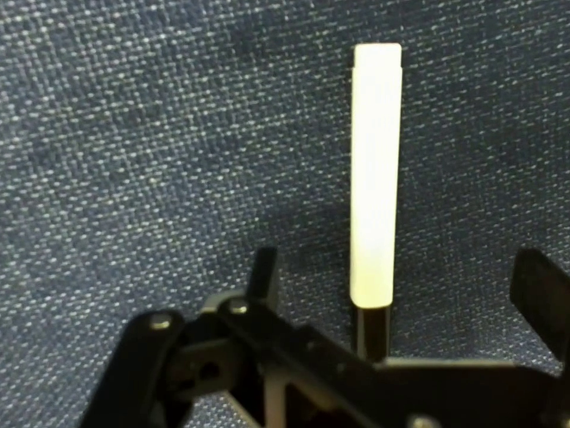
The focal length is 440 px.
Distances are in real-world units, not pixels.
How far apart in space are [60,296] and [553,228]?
0.22 m

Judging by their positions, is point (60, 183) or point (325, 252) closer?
point (60, 183)

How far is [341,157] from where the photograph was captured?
177mm

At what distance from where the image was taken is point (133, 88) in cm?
16.1

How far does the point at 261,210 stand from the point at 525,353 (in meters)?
0.16

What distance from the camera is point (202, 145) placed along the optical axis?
17.0 cm

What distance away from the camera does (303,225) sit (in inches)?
7.32

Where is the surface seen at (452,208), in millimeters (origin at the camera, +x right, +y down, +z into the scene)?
(74, -3, 189)

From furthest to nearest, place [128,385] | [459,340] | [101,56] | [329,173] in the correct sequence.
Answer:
[459,340] > [329,173] > [101,56] > [128,385]

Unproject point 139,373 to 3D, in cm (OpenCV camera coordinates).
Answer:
(-3.0, 3.3, 9.2)

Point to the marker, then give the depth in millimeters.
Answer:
(375, 178), 168 millimeters

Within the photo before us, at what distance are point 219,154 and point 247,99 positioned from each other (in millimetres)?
24

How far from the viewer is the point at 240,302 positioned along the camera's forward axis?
0.382 ft

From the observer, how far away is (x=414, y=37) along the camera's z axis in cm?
16.2

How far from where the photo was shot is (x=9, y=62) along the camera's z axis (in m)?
0.15

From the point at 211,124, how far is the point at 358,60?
0.196 ft

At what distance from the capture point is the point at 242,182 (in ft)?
0.58

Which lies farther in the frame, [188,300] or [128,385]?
[188,300]
